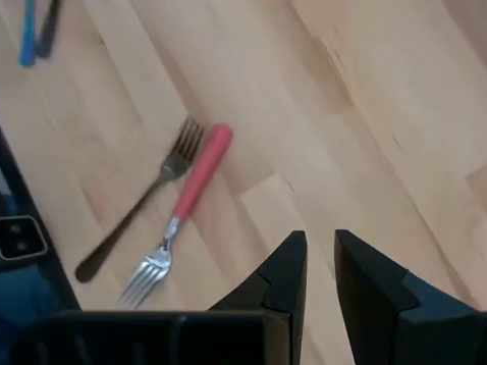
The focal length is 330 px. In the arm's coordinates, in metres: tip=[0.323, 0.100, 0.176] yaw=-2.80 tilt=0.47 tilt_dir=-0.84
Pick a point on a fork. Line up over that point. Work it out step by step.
Fork: at (177, 162)
Going straight down, the gripper lands at: (344, 220)
Offset right in the image ≈ -0.156 m
Offset up in the image ≈ 0.053 m
Image right, in the arm's axes = (cos(yaw), sin(yaw)) = (cos(-2.80), sin(-2.80)) = (-0.942, -0.335)
Image up, in the arm's axes = (-sin(yaw), cos(yaw)) = (0.335, -0.942)
Move = offset right × image right + offset up × image up = -0.156 × (-0.942, -0.335) + 0.053 × (0.335, -0.942) = (0.165, 0.002) m
Goal = tip + move = (0.323, 0.100) + (0.165, 0.002) = (0.488, 0.102) m
Length of the move = √(0.165² + 0.002²) = 0.165 m
Lined up to begin with (within 0.02 m)? 0.165 ≥ 0.02, so no
